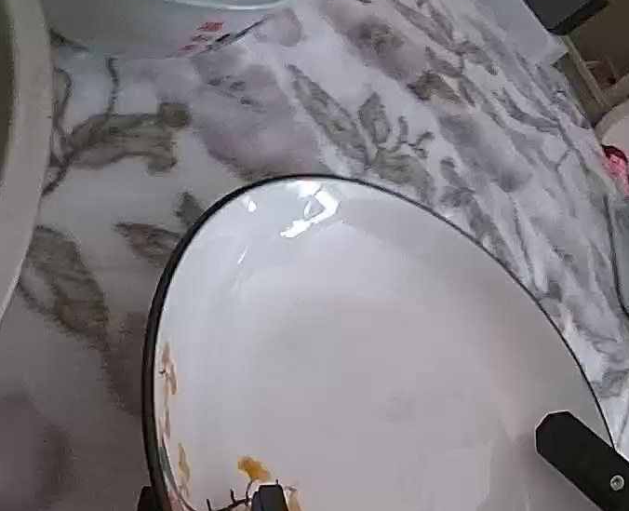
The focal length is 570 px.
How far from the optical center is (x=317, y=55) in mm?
256

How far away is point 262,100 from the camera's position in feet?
0.721

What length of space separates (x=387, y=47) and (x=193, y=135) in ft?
0.492

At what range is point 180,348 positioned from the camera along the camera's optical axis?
119mm

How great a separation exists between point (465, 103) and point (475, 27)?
129 mm

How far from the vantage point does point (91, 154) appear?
165 millimetres

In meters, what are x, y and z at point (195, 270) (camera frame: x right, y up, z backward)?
(-0.027, -0.003, -0.128)

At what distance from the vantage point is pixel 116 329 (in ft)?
0.474

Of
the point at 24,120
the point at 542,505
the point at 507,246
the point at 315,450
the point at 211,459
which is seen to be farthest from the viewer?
the point at 507,246

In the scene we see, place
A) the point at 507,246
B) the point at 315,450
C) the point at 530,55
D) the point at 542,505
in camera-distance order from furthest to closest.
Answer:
the point at 530,55 > the point at 507,246 > the point at 542,505 > the point at 315,450

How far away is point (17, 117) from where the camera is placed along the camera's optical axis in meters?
0.090

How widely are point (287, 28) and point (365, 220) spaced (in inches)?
4.83

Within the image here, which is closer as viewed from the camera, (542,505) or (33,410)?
(33,410)

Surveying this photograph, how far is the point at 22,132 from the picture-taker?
0.295 feet

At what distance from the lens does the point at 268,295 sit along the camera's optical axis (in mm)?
156

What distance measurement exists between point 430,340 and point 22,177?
145 millimetres

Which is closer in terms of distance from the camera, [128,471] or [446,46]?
[128,471]

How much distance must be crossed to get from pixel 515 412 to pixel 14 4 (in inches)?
7.99

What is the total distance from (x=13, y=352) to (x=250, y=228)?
2.71 inches

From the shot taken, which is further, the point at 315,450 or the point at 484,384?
the point at 484,384

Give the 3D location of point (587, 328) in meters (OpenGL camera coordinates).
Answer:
(0.155, -0.034, -0.294)

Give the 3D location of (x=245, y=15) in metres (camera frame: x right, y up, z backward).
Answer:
(-0.017, 0.071, -0.156)

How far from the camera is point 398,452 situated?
167 millimetres
